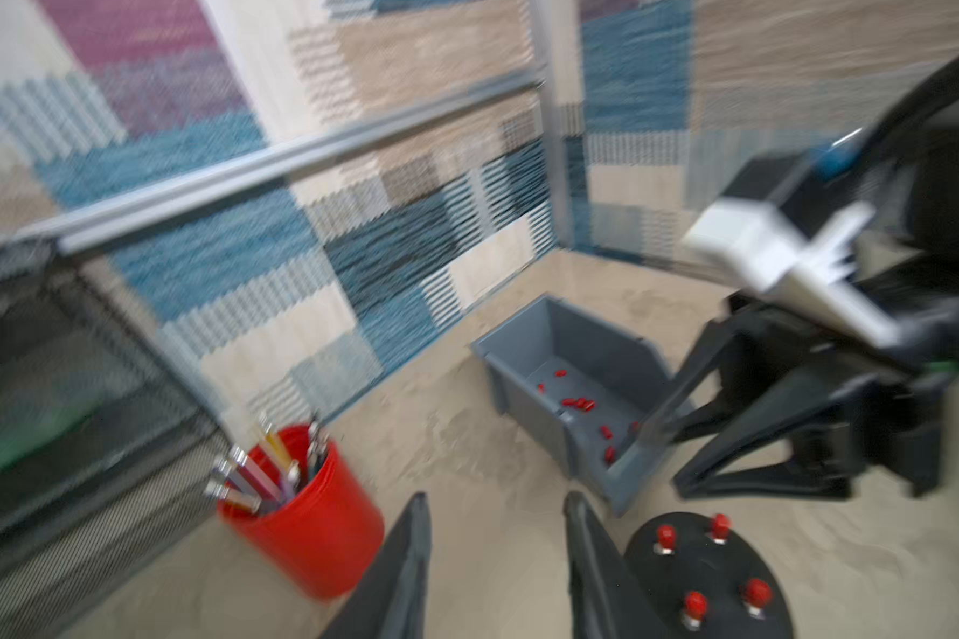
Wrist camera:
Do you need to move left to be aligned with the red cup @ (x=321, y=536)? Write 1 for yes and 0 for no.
1
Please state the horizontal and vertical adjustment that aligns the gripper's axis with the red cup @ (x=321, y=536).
17.4cm to the left, 25.9cm down.
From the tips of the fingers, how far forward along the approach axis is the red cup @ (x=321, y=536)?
15.8cm.
